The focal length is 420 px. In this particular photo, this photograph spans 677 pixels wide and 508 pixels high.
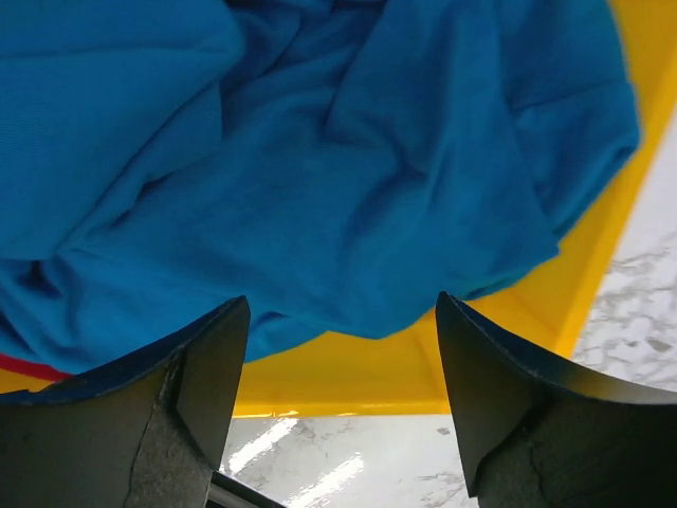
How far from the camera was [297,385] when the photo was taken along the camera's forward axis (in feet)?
0.676

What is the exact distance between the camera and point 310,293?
0.178 metres

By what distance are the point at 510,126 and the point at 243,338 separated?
0.444 feet

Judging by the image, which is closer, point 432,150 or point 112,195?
point 112,195

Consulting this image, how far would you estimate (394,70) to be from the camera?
0.171 m

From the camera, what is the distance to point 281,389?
0.666 feet

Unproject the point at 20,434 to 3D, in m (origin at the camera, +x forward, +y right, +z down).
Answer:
(0.049, -0.038, 0.021)

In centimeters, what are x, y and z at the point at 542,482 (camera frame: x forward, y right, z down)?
(7.1, 3.4, 3.9)

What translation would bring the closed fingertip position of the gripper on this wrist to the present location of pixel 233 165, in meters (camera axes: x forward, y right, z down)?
(0.016, -0.043, -0.055)

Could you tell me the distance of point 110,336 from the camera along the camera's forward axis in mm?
168

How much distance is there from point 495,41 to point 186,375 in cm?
16.8

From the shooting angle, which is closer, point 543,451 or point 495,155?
point 543,451

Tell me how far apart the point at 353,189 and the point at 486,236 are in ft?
0.207

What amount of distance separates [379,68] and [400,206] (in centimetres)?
5.8

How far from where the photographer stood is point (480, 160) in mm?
171

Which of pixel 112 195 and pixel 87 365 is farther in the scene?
pixel 87 365

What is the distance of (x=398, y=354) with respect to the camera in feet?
0.764

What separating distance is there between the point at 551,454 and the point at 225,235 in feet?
0.437

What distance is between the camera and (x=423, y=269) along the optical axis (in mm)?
188

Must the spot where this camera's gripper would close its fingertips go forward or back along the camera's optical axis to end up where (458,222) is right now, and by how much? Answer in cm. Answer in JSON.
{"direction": "forward", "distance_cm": 2.9}

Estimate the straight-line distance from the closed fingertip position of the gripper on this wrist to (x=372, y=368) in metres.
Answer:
0.085

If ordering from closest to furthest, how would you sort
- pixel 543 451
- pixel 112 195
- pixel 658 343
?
1. pixel 543 451
2. pixel 112 195
3. pixel 658 343

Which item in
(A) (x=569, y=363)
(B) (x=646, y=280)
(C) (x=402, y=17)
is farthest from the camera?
(B) (x=646, y=280)

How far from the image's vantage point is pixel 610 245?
0.181 meters

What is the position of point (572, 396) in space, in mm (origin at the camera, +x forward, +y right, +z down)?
(65, 36, 22)

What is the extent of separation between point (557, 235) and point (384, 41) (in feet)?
0.377

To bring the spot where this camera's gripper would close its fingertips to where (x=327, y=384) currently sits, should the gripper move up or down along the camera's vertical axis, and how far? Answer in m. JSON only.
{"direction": "down", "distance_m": 0.046}
